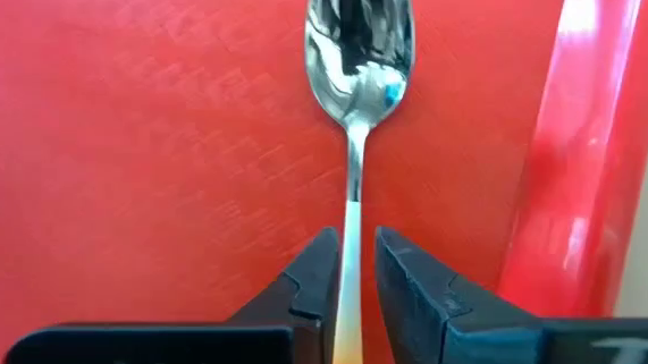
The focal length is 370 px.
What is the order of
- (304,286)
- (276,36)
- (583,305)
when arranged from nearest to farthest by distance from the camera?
(304,286) < (583,305) < (276,36)

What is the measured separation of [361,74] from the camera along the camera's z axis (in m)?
0.112

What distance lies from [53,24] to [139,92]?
0.053 m

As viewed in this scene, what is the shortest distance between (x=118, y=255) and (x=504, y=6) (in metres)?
0.157

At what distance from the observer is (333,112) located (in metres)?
0.114

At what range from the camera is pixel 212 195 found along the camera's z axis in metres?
0.131

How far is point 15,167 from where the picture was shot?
151 mm

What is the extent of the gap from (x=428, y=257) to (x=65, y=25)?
168mm

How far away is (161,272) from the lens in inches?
5.20

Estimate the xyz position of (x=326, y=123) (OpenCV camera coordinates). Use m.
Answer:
(0.001, -0.019, 0.122)

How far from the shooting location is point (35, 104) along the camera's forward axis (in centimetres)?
15.3

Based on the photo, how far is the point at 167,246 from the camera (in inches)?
5.22

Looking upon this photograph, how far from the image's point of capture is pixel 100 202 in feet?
0.463

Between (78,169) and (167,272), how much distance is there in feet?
0.183

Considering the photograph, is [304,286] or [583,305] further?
[583,305]

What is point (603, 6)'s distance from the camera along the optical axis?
105mm

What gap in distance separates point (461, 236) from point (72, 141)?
5.84 inches

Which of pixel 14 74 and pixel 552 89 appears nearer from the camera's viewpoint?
pixel 552 89

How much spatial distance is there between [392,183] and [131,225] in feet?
0.314

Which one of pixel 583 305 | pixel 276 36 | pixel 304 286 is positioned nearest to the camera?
pixel 304 286

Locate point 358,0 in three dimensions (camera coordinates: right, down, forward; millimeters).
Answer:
(10, -55, 113)

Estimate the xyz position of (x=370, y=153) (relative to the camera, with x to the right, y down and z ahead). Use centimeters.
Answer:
(1.5, -0.9, 11.6)
